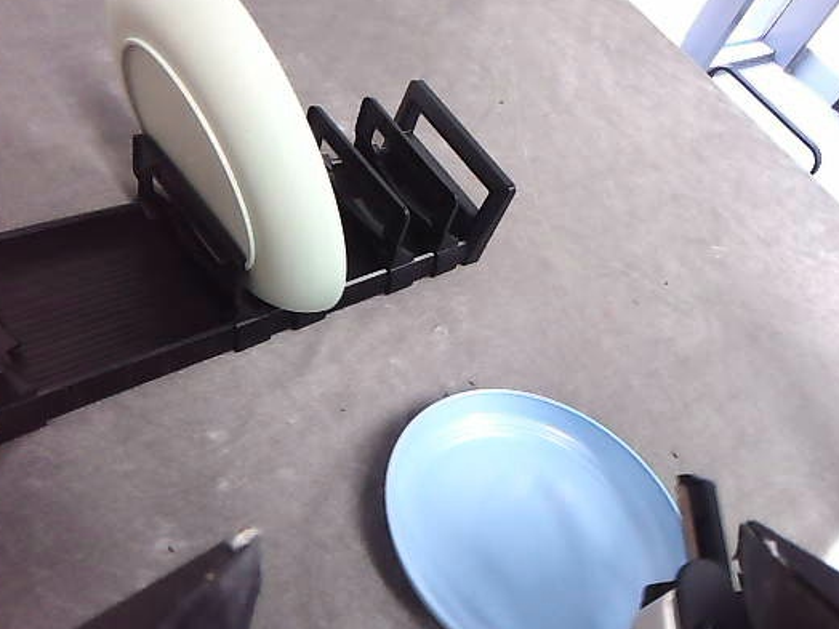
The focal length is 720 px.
Is it true that the part of the black rack @ (200, 293) is anywhere but the left half of the image?
A) yes B) no
B

If x were measured leftward from the right edge, which of the black rack @ (200, 293) and the image centre would have the higher x, the object or the centre?
A) the object B) the centre
A

